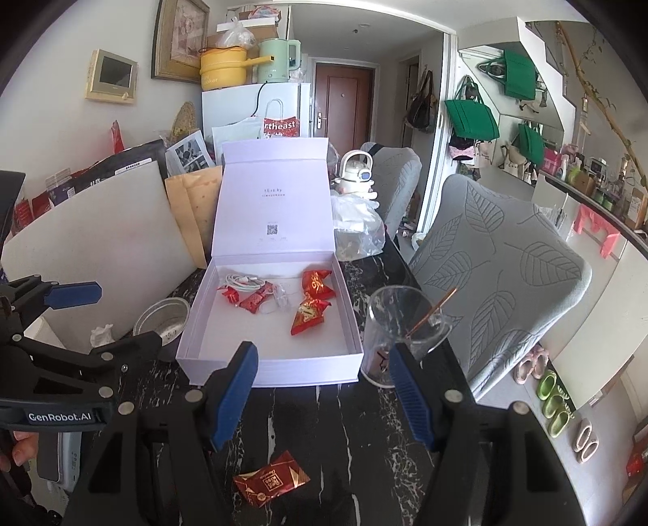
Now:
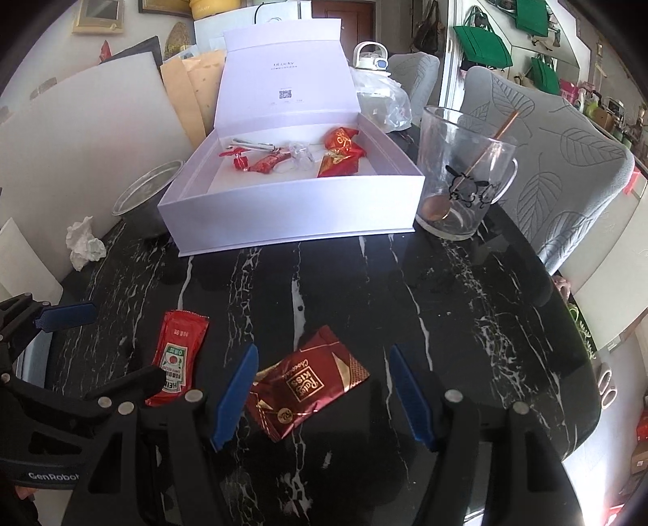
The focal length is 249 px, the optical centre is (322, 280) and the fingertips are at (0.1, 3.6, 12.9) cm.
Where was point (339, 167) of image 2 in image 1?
[308, 323]
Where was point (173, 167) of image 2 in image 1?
[179, 303]
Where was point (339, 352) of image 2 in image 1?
[293, 466]
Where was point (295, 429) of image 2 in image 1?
[266, 504]
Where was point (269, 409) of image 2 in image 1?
[252, 492]
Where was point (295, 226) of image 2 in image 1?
[272, 379]
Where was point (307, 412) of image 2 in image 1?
[273, 496]
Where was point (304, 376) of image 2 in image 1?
[272, 478]
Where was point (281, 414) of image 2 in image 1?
[259, 495]
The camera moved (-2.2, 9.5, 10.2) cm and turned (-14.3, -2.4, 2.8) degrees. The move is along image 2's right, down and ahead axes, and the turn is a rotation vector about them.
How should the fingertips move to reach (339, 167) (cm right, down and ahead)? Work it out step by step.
Match in image 1: (308, 323)
Lens distortion: too large to triangulate
Depth by eye ~ 24.3 cm
Right of the camera ~ 1.8 cm
Down from the camera ~ -11.9 cm
From the fingertips = (right, down, depth) - fingertips = (1.8, -11.9, 24.3) - (0.1, 3.6, 12.9) = (1.7, -15.5, 11.4) cm
Between the fingers? no
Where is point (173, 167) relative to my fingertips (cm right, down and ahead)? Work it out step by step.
Match in image 1: (179, 303)
Lens distortion: too large to triangulate
Depth by eye ~ 23.2 cm
Right of the camera ~ -17.5 cm
Down from the camera ~ -13.3 cm
From the fingertips = (right, down, depth) - fingertips = (-17.5, -13.3, 23.2) - (0.1, 3.6, 12.9) = (-17.6, -16.9, 10.3) cm
Between the fingers? no
